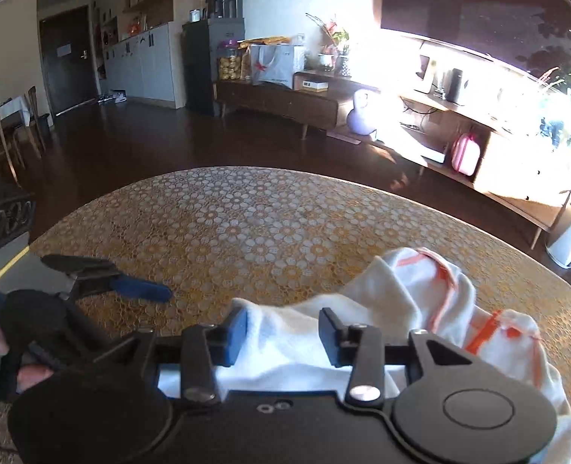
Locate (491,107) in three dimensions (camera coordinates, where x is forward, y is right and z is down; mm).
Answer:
(1138, 1143, -718)

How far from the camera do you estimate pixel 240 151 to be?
1.686 meters

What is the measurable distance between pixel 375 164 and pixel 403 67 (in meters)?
0.644

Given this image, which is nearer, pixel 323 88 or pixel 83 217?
pixel 83 217

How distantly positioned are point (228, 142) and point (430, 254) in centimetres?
174.1

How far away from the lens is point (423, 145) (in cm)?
135.6

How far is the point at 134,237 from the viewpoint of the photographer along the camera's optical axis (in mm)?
331

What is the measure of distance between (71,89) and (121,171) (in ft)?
11.688

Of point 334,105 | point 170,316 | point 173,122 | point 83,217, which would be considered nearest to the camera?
point 170,316

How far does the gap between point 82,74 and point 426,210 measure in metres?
5.289

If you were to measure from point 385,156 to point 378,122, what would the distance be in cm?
27.5

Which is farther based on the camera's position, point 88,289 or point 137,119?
point 137,119

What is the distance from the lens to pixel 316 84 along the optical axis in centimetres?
152.9

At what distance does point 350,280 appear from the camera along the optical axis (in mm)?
285

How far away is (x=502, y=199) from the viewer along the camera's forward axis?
1.073 meters

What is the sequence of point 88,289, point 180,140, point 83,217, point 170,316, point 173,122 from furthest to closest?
point 173,122
point 180,140
point 83,217
point 170,316
point 88,289

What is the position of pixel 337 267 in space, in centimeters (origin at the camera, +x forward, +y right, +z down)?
(29.9, 5.6, 3.8)

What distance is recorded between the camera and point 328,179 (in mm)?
444

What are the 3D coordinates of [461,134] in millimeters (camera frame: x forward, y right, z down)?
(1260, 964, -552)

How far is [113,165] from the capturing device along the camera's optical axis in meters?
1.651

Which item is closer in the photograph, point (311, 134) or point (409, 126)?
point (409, 126)

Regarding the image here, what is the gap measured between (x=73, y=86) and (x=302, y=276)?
520.2 centimetres

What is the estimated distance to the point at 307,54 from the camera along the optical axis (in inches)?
63.30
